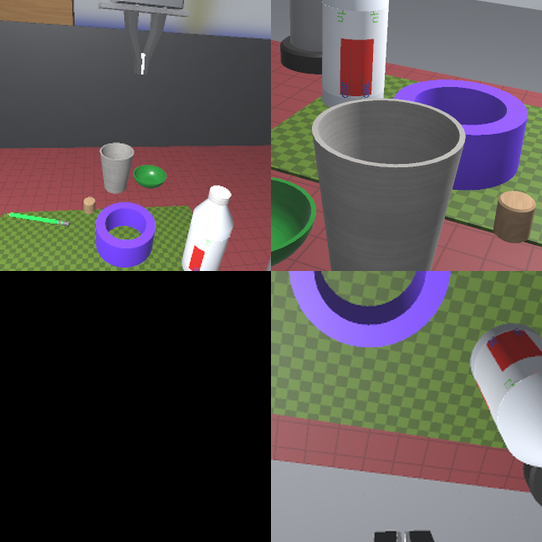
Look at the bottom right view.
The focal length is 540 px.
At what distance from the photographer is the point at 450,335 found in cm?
44.5

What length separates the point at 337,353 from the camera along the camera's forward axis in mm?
443

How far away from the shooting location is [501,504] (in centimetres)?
168.6

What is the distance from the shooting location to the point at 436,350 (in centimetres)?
45.0
